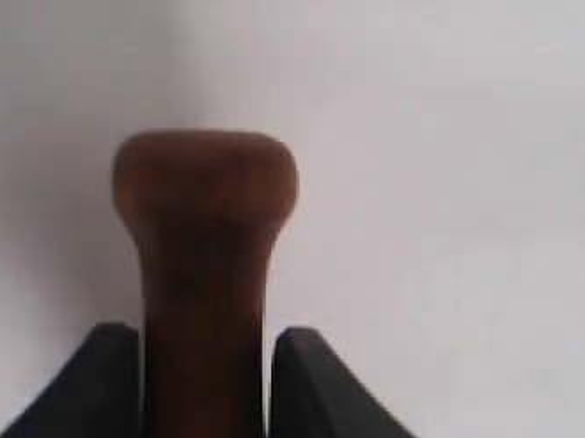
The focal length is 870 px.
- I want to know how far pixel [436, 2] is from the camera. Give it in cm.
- 16.0 centimeters
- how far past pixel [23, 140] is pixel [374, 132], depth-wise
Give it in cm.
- 2.3 centimeters
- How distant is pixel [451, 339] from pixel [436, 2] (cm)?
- 6.1 centimeters
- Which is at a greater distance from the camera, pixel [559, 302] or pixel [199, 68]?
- pixel [559, 302]
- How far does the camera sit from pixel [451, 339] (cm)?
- 16.6 centimeters
